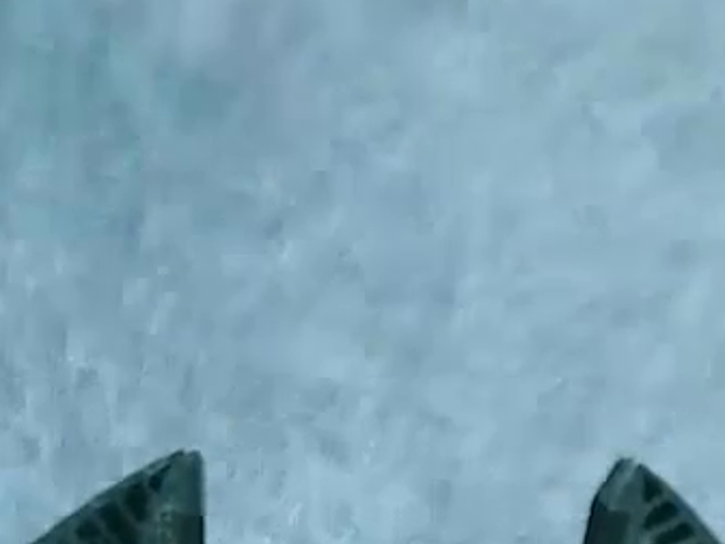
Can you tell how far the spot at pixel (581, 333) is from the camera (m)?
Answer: ~0.221 meters
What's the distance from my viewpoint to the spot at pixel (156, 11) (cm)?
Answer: ~20.6 centimeters
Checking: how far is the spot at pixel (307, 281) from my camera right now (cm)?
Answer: ~20.8 centimeters
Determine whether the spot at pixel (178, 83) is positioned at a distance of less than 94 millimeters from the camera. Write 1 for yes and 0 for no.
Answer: 0
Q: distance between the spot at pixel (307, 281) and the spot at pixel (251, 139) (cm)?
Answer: ~3.3 centimeters
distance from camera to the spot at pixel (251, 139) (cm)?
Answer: ~20.8 centimeters
